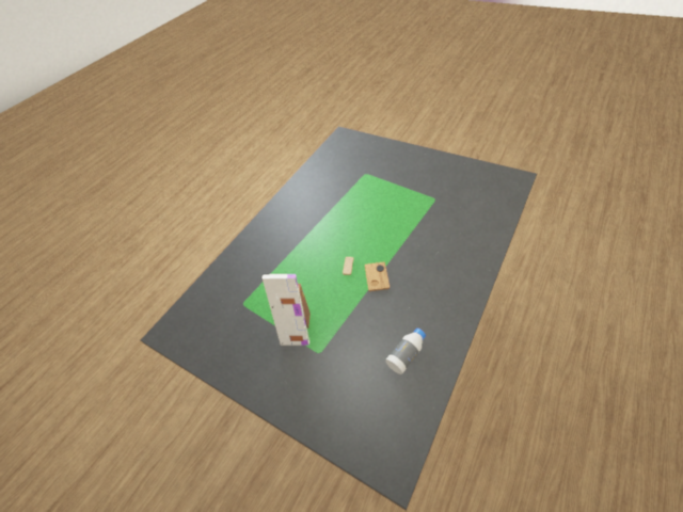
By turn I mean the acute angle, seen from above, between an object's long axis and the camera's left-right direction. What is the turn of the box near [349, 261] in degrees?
81 degrees

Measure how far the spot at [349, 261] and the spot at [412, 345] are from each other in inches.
14 in

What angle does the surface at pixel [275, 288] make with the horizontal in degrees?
75 degrees

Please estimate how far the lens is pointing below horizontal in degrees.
51 degrees

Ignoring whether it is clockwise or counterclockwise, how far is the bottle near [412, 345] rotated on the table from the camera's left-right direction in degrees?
49 degrees

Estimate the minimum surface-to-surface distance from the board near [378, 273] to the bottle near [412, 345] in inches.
6 in

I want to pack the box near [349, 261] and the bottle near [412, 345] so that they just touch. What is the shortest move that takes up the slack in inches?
11 in

